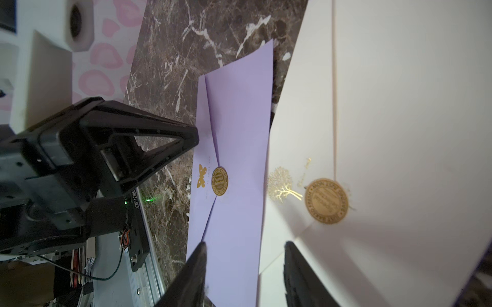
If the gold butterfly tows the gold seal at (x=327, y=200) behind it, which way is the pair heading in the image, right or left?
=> left
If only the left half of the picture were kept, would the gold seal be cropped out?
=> yes
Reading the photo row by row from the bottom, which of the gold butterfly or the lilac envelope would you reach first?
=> the gold butterfly
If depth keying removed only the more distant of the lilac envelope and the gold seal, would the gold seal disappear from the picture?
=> no
